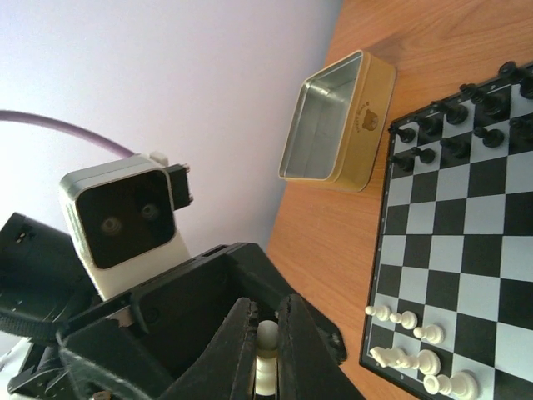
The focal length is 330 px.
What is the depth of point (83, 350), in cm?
12.1
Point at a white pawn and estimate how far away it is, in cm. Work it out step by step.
Pixel: (431, 332)
Opposite edges: (416, 327), (444, 338)
Apparent size = √((444 − 416)² + (338 − 327)²) = 30 px
Physical size ≈ 2.4 cm
Depth = focal length × physical size / apparent size = 330 × 2.4 / 30 = 26.4 cm
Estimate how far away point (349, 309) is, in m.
0.404
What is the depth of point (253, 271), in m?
0.160
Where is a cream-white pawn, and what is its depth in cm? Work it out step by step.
Pixel: (408, 318)
Opposite edges: (391, 320), (416, 320)
Apparent size = 416 − 391 = 25 px
Physical size ≈ 2.4 cm
Depth = focal length × physical size / apparent size = 330 × 2.4 / 25 = 31.7 cm
